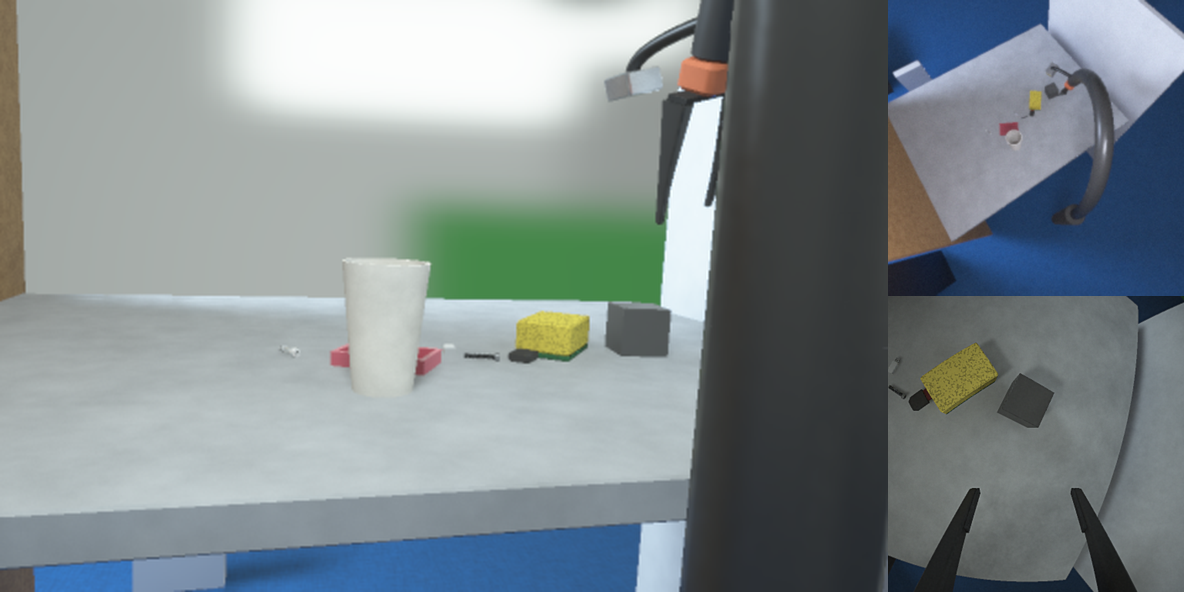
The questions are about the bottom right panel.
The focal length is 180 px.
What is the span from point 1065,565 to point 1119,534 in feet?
0.484

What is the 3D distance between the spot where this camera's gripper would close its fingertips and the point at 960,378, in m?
0.175

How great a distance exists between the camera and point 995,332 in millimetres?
254

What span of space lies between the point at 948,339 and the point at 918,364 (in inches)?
2.54

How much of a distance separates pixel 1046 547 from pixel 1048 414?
26.6 centimetres

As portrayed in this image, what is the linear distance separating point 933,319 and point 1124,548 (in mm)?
601

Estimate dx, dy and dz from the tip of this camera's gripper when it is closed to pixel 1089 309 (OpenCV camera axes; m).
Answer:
(0.135, -0.339, 0.186)

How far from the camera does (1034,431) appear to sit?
0.961ft

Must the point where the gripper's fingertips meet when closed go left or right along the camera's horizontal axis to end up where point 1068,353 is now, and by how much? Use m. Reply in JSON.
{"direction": "right", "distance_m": 0.070}

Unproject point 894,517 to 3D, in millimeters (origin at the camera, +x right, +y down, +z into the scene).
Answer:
(-247, 131, 223)

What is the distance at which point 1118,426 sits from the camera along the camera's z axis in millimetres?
354

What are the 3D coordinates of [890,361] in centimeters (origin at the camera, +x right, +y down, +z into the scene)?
(-23.7, -13.7, 20.0)

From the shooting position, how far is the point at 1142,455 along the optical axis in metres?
0.372

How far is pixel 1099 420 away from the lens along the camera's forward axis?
336 millimetres

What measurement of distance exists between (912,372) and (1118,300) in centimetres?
53.0

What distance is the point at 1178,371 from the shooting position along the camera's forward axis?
0.304 metres

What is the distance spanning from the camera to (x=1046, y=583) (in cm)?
145.5

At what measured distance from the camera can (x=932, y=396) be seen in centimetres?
20.1

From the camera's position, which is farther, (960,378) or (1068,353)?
(1068,353)

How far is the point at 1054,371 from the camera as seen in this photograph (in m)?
0.295

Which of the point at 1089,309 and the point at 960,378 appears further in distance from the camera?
the point at 1089,309

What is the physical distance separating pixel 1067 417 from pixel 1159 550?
32.5 cm

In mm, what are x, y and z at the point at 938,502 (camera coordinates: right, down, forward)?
(-159, 96, 250)
